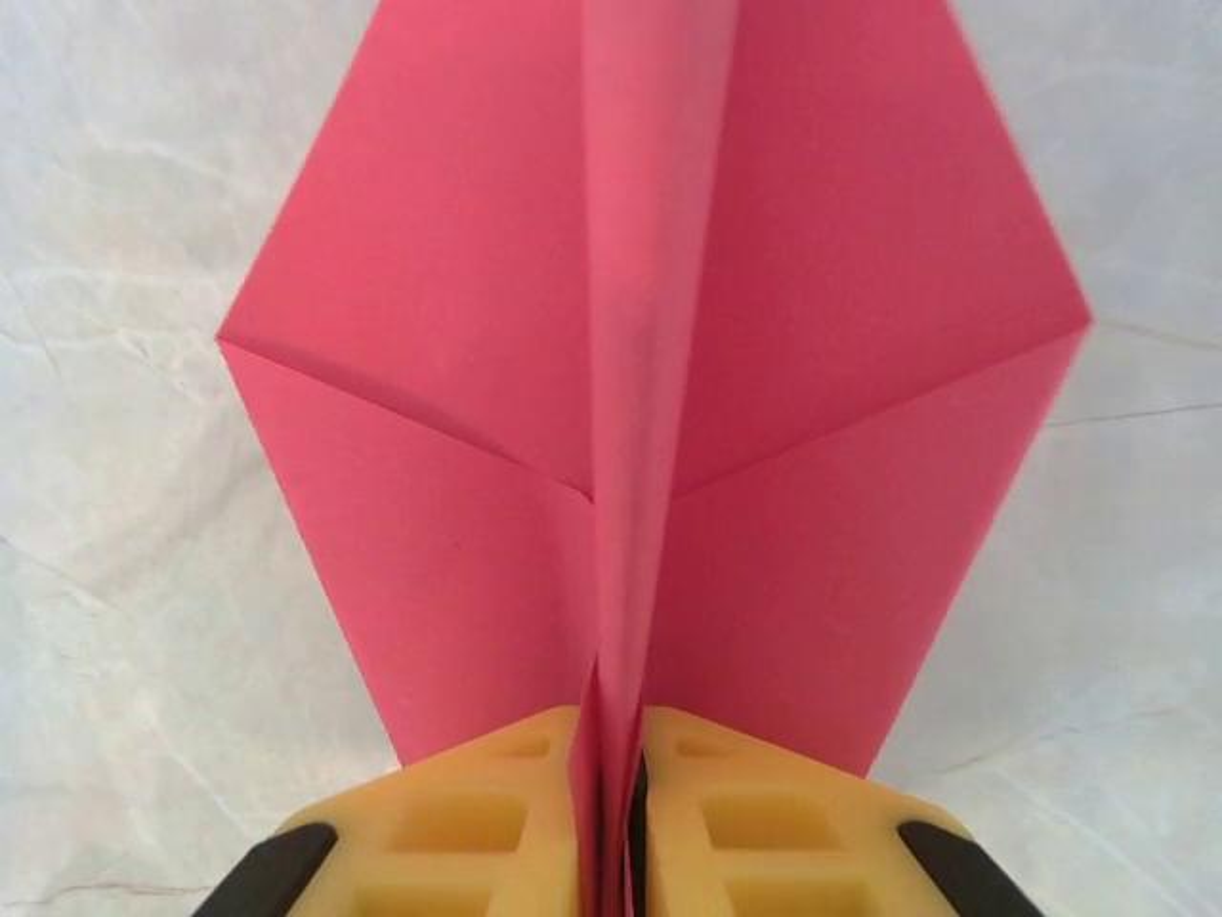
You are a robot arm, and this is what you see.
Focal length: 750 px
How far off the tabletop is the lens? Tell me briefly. It's 4.0 inches up.
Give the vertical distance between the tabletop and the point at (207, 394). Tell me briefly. Its height is 0.0 inches.
